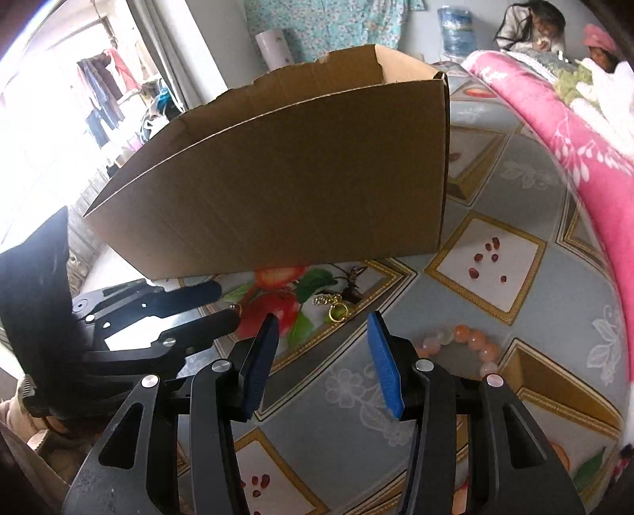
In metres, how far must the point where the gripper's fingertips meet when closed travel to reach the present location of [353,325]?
0.016

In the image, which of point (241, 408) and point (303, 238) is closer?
point (241, 408)

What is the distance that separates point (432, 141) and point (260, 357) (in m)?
0.109

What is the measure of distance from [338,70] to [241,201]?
0.720 ft

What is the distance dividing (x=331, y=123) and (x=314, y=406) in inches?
5.25

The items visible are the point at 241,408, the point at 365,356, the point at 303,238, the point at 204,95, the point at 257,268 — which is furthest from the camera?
the point at 204,95

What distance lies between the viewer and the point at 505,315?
104 mm

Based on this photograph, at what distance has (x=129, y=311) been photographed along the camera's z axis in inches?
4.84

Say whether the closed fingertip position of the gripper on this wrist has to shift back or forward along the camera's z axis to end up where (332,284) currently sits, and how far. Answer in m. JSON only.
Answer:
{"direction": "forward", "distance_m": 0.025}

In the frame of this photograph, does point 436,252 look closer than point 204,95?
Yes

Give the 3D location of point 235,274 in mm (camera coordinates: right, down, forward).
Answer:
(-71, 12, 185)

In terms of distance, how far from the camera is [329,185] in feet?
0.354

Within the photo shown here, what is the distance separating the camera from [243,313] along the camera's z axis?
0.161m

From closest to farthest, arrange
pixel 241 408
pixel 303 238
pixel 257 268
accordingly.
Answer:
1. pixel 241 408
2. pixel 303 238
3. pixel 257 268

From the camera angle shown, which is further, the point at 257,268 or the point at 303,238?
the point at 257,268

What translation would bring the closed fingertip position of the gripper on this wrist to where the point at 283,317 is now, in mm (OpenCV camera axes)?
(-27, 1, 21)

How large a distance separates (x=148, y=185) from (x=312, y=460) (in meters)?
0.175

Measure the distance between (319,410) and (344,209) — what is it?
106 mm

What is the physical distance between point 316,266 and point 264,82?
24.0 centimetres

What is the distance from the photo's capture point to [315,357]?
0.424ft

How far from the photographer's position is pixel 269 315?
0.112 metres

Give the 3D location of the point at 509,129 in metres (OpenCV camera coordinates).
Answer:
(0.208, -0.146, 0.182)

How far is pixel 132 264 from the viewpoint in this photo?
19.4cm

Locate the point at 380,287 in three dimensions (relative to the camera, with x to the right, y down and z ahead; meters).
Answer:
(0.034, 0.017, 0.144)

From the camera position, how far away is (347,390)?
0.372 feet

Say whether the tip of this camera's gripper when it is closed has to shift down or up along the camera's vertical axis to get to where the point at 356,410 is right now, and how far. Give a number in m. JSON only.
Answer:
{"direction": "down", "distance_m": 0.040}

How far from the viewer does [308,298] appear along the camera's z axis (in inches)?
6.04
